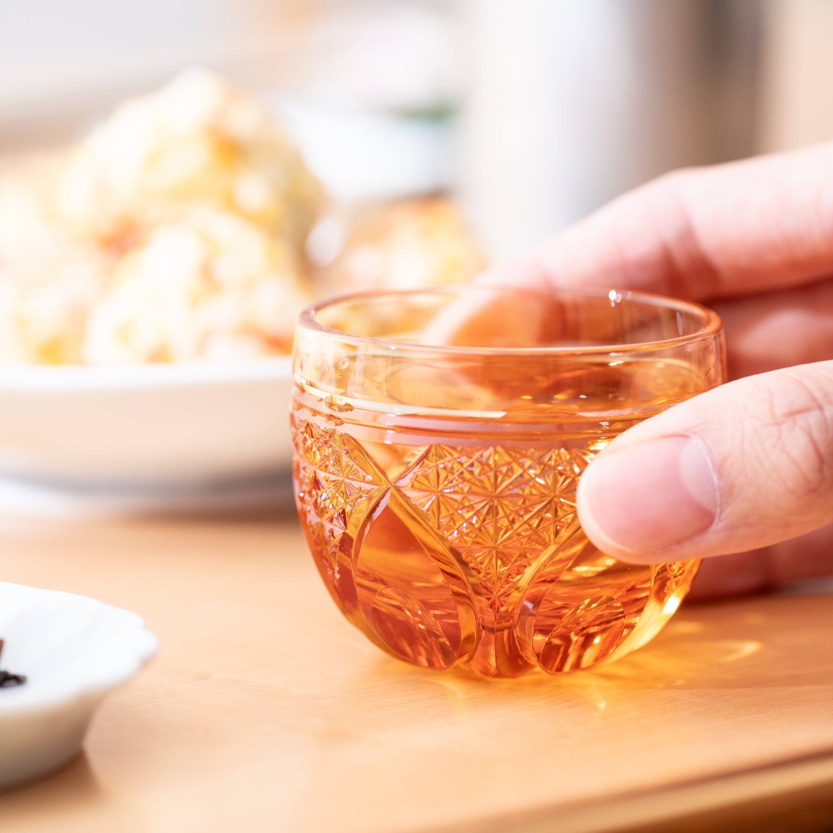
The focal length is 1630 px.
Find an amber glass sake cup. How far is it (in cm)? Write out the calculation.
Position in the image: (484, 465)
Opposite edges: (414, 662), (550, 292)
Size in pixels = sqrt((550 - 414)^2 + (662 - 292)^2) = 394 px
Real size: about 4.9 cm
Distance = focal length * real size / size in pixels = 1630 * 4.9 / 394 = 20.3 cm
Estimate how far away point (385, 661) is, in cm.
21.6
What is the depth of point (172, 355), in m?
0.28
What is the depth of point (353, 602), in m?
0.21
